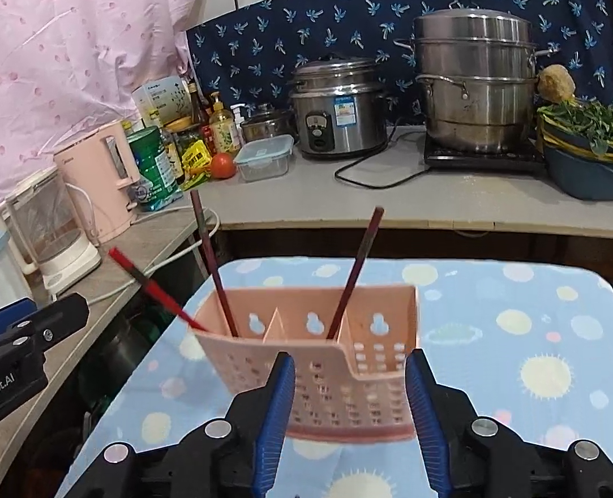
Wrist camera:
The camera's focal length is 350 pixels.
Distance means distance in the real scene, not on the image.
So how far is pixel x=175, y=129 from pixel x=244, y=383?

1.003 meters

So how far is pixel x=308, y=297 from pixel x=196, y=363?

0.241 meters

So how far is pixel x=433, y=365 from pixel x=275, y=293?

0.197 meters

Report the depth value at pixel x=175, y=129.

1.065 meters

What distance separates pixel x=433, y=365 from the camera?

0.357 meters

